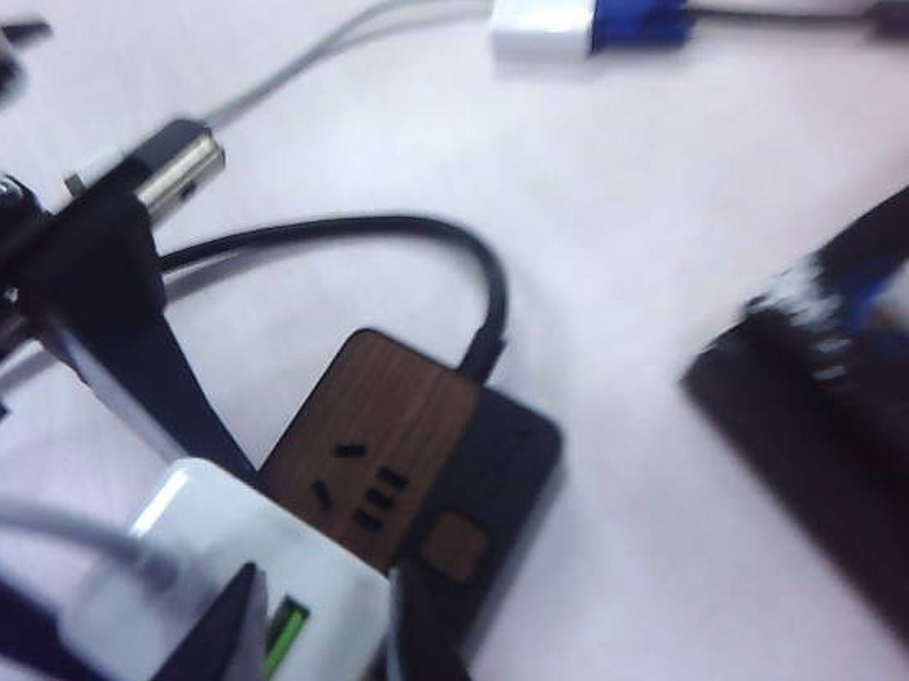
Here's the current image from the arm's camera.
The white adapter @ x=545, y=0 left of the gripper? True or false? False.
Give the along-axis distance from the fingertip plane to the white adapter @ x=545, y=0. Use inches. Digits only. 10.1
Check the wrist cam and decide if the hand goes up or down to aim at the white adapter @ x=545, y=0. up
